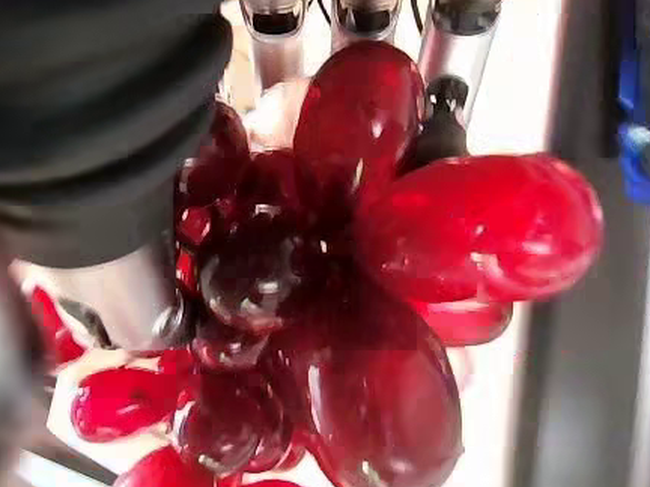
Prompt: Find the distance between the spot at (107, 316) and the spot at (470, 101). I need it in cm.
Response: Straight line: 10.4 centimetres.

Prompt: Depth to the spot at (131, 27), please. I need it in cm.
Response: It's 5.3 centimetres away.

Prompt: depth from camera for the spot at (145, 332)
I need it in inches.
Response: 3.4 inches.

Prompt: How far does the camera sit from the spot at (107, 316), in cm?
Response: About 8.1 centimetres from the camera.

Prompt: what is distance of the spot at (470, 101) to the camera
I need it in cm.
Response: 13.1 centimetres, roughly.

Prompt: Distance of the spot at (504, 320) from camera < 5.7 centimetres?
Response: no

